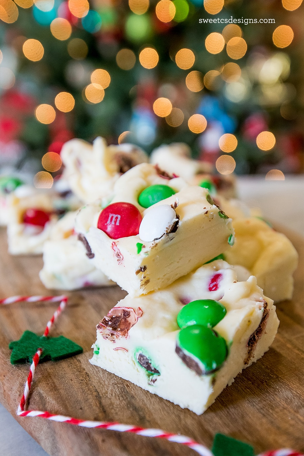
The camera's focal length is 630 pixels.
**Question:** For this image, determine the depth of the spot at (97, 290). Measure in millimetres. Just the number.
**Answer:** 225

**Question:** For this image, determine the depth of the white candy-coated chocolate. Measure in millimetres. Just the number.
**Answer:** 176

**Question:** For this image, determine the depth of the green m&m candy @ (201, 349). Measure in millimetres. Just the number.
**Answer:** 159

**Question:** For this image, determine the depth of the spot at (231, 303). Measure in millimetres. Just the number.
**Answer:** 173

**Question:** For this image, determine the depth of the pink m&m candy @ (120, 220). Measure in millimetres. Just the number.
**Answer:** 185

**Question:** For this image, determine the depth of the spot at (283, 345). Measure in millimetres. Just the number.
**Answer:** 191

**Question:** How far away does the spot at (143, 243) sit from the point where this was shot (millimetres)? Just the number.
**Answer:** 177

